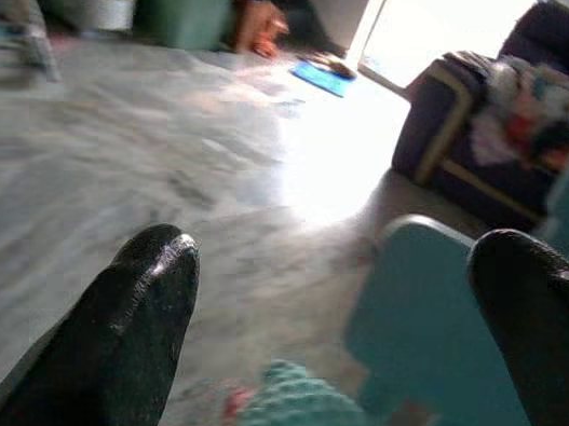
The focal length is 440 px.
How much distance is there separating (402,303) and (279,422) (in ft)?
0.568

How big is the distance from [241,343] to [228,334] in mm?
36

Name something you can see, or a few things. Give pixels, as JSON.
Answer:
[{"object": "chair", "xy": [420, 310]}]

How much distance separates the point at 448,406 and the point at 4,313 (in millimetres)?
868

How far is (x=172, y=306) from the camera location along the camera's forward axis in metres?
0.086

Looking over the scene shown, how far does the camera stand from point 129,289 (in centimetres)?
7.2

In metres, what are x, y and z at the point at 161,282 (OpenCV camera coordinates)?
(-0.022, 0.012, 0.080)

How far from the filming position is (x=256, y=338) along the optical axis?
1.049 metres

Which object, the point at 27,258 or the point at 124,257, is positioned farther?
the point at 27,258

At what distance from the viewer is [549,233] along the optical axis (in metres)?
1.073

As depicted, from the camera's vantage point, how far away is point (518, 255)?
0.087 meters

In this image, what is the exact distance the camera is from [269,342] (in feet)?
3.439

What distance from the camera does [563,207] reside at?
996mm

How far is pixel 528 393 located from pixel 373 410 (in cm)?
48.0

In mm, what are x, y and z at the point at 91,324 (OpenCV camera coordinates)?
(-29, 17, 67)

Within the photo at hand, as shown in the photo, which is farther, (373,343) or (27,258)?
(27,258)

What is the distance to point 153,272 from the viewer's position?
78mm
